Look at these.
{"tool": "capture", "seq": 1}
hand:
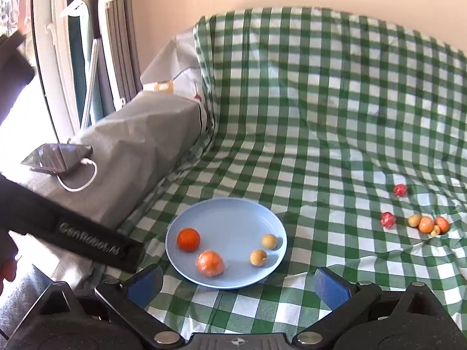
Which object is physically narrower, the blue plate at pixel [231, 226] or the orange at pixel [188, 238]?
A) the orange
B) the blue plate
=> A
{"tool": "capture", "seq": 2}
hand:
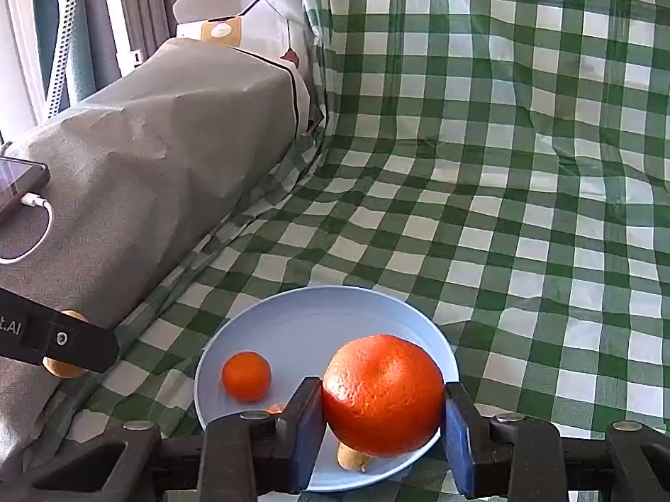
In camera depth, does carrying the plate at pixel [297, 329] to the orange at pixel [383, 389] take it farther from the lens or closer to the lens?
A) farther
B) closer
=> B
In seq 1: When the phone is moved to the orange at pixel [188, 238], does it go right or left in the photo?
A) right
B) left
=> A
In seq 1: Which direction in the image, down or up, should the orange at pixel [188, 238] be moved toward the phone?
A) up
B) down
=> A
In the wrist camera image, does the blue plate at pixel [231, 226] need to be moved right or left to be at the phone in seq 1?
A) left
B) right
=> A
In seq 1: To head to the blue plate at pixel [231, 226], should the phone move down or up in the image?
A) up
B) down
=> B
